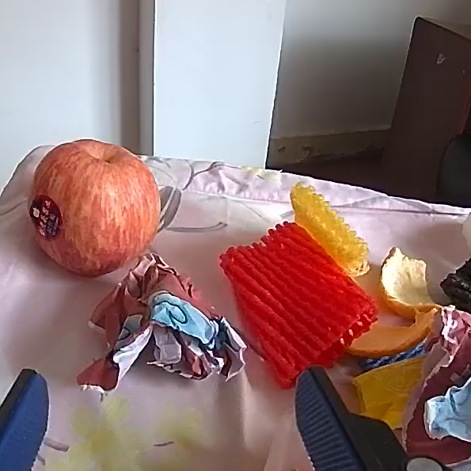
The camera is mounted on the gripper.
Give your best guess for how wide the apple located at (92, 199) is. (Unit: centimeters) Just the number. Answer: 7.7
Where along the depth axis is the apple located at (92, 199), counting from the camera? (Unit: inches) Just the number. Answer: 10.5
